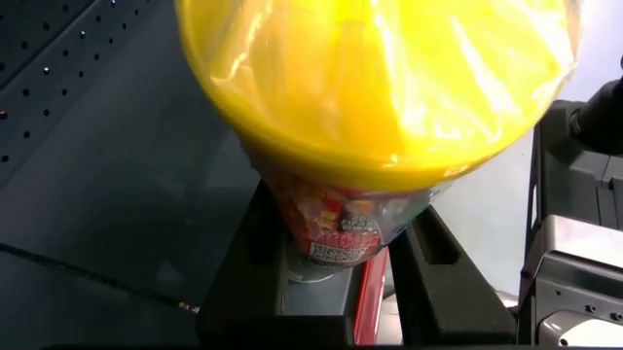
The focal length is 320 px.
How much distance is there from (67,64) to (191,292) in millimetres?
243

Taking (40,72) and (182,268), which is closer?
(182,268)

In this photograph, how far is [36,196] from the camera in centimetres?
25.7

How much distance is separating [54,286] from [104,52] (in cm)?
23.6

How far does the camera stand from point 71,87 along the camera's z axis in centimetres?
30.0

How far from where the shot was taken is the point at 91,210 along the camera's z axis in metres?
0.253

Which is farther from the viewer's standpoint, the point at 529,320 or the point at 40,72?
the point at 529,320

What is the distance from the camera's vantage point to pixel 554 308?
1.229 ft

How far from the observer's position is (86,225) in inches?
9.73

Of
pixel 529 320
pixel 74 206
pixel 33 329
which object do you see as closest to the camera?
pixel 33 329

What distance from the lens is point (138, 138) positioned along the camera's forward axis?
0.938ft

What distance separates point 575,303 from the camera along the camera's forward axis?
37.6 centimetres

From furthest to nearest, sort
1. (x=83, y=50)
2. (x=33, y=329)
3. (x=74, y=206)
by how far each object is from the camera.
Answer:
(x=83, y=50) > (x=74, y=206) > (x=33, y=329)

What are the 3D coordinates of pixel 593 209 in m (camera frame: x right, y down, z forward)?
(0.357, 0.034, 0.408)

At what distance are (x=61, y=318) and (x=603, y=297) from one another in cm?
53.3

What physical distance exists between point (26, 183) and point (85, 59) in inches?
5.11

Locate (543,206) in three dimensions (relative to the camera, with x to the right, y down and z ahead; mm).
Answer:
(302, 32, 418)

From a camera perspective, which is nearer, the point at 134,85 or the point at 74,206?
the point at 74,206

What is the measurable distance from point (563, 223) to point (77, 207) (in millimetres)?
519

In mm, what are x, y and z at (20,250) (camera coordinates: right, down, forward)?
(-216, 50, 236)

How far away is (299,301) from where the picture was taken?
22.5 centimetres

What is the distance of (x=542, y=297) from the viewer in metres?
0.380

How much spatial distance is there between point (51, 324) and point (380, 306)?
23.2 centimetres
